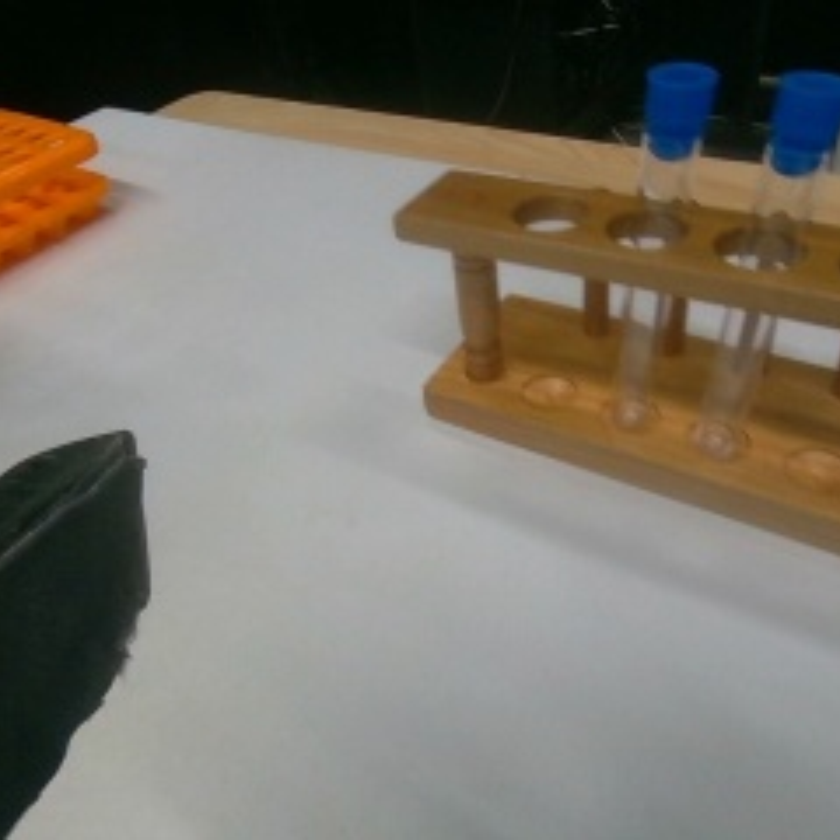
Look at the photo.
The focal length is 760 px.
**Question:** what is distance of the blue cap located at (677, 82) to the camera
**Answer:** approx. 0.18 metres

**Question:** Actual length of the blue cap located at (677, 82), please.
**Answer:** approx. 0.02 metres

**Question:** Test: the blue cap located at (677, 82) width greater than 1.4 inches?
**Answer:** no

